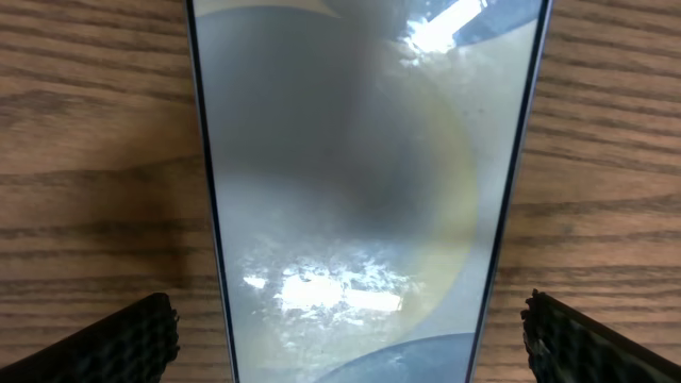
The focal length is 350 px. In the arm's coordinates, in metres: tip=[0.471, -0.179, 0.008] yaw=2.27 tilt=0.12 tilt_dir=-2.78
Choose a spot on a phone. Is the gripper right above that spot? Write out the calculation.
Phone: at (365, 95)
Spot straight below the gripper: (338, 314)
Error right in the image ≈ 0.006 m
Error up in the image ≈ 0.058 m
Image right, in the arm's axes = (cos(yaw), sin(yaw)) = (cos(2.27), sin(2.27)) = (-0.644, 0.765)
Image up, in the arm's axes = (-sin(yaw), cos(yaw)) = (-0.765, -0.644)
Move = error right × image right + error up × image up = 0.006 × (-0.644, 0.765) + 0.058 × (-0.765, -0.644) = (-0.048, -0.033) m
New position = tip + move = (0.471, -0.179) + (-0.048, -0.033) = (0.423, -0.212) m
Length of the move = √((-0.048)² + (-0.033)²) = 0.058 m
Lined up (within 0.02 m)? 0.058 ≥ 0.02, so no
